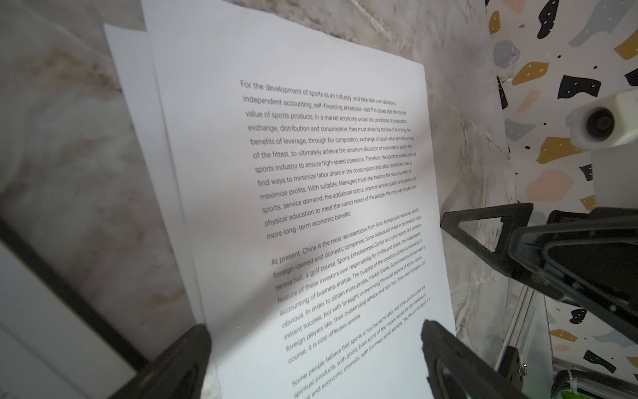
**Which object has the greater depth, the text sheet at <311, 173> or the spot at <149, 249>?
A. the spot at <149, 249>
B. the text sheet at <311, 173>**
B

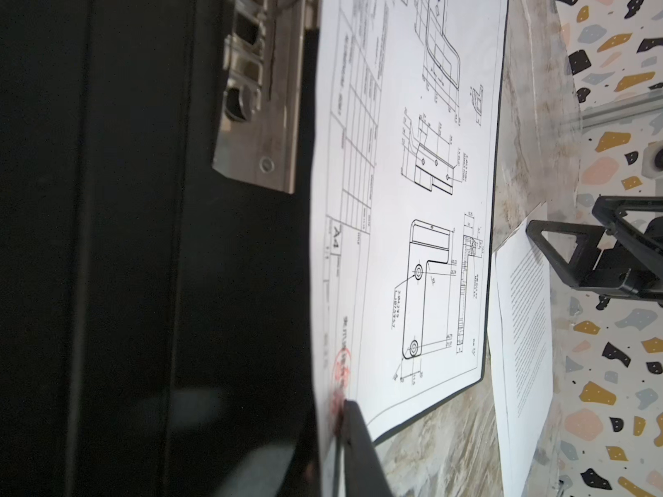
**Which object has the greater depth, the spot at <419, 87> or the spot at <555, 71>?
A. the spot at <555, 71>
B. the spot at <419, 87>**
A

